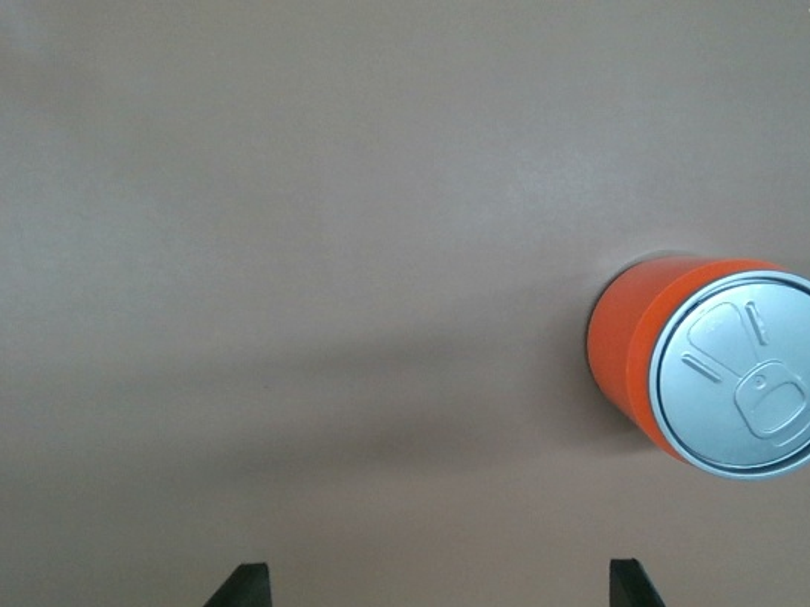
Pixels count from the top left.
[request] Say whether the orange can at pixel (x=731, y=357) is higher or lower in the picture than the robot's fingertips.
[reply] higher
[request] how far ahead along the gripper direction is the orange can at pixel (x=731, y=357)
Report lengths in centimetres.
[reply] approx. 27.7 cm
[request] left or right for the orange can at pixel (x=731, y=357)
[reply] right
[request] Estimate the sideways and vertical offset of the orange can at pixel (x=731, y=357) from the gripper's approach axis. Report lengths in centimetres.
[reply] right 20.6 cm / up 2.9 cm
